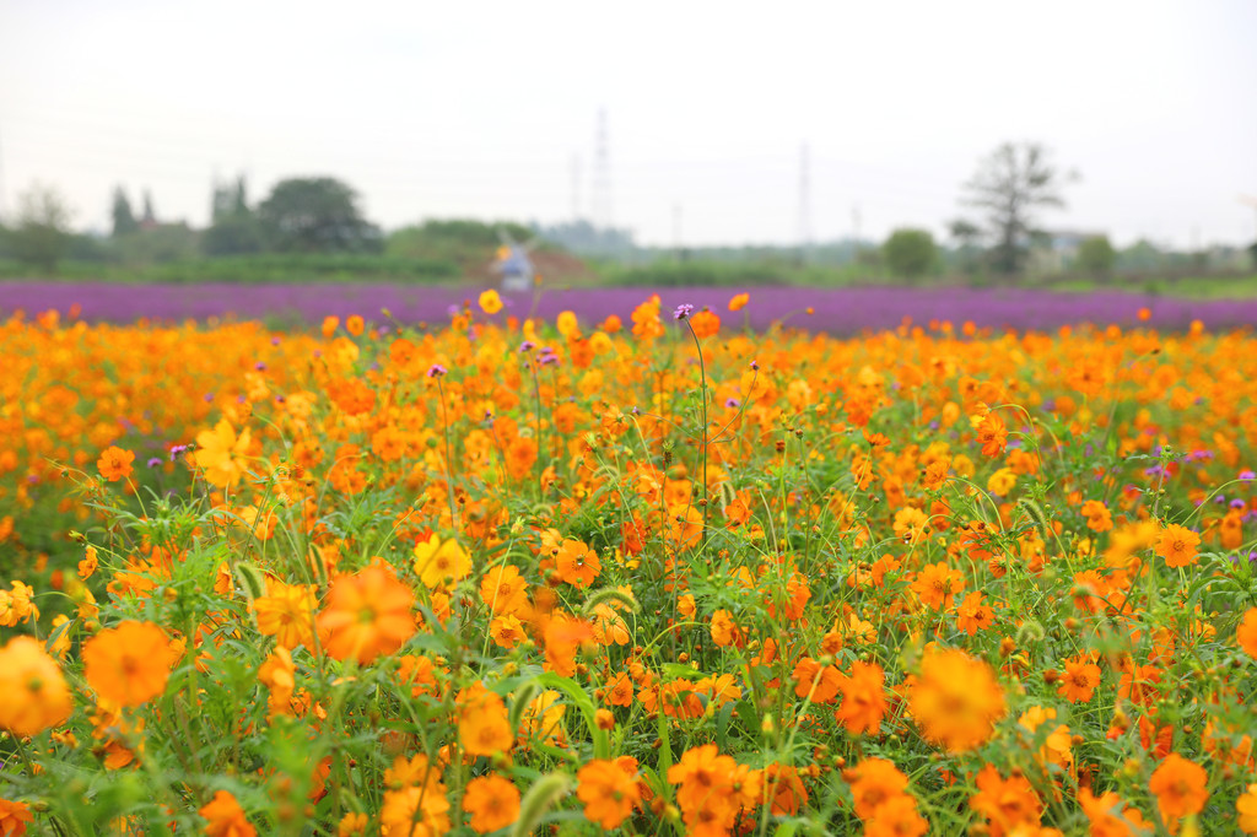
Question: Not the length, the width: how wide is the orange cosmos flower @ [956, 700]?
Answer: about 2.1 inches

